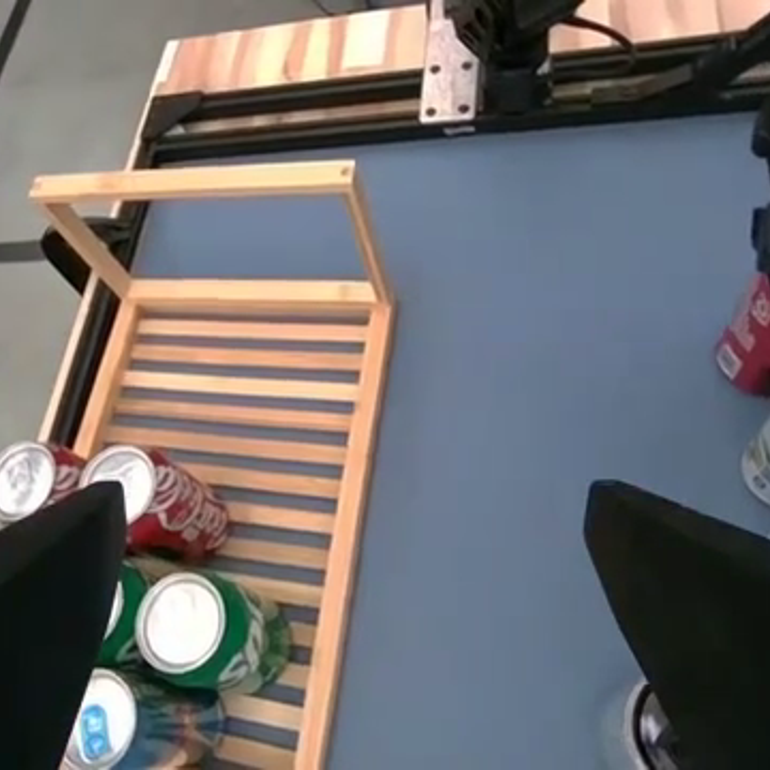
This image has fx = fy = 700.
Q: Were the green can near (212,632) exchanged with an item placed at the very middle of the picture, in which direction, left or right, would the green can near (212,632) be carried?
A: right
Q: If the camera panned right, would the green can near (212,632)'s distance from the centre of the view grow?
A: yes
